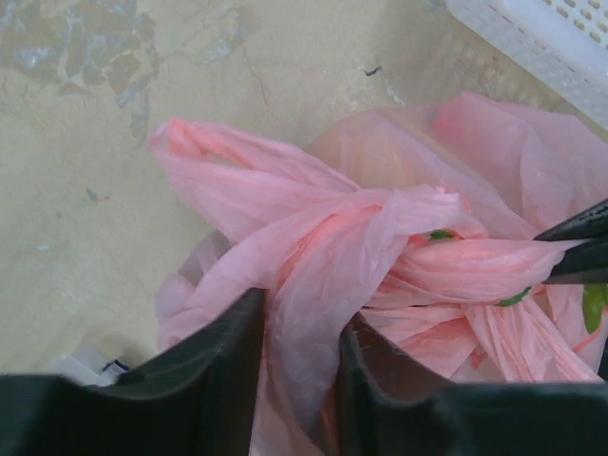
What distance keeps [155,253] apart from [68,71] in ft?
0.479

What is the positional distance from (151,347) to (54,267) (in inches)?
3.65

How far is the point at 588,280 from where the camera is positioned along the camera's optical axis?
0.119m

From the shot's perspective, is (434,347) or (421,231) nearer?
(421,231)

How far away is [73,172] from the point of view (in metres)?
0.305

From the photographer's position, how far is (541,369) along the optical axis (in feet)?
0.437

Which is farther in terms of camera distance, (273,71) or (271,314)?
(273,71)

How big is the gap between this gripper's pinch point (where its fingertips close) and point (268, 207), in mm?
36

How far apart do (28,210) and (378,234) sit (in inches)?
11.54

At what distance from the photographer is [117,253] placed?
307 millimetres

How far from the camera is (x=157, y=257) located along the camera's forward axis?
308mm

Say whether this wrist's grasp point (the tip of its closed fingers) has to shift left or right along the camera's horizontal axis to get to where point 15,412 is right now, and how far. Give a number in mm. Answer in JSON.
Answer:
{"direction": "left", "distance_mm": 20}

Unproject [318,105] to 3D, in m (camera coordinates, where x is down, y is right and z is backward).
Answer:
(-0.091, 0.011, -0.305)

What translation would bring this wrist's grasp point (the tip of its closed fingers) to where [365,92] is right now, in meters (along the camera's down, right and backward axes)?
(-0.127, 0.049, -0.157)

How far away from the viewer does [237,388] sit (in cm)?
9.0

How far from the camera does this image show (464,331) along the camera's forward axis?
0.145m

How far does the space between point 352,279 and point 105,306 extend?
0.254 meters

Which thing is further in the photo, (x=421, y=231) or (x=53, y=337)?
(x=53, y=337)

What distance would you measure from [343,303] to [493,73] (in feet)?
0.883

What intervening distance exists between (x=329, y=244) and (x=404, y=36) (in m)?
0.242

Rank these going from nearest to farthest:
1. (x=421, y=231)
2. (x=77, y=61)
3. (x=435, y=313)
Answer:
(x=421, y=231) → (x=435, y=313) → (x=77, y=61)

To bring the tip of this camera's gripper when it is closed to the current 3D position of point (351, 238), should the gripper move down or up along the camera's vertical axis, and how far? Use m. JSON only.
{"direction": "up", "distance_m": 0.022}

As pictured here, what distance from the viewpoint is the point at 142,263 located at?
12.11 inches

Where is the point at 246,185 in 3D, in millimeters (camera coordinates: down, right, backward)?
(-16, -22, -160)

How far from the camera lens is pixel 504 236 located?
0.141 metres

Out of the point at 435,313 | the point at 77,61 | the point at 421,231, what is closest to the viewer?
the point at 421,231

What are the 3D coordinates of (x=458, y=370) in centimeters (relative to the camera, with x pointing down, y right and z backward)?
(5.2, 5.7, -14.6)
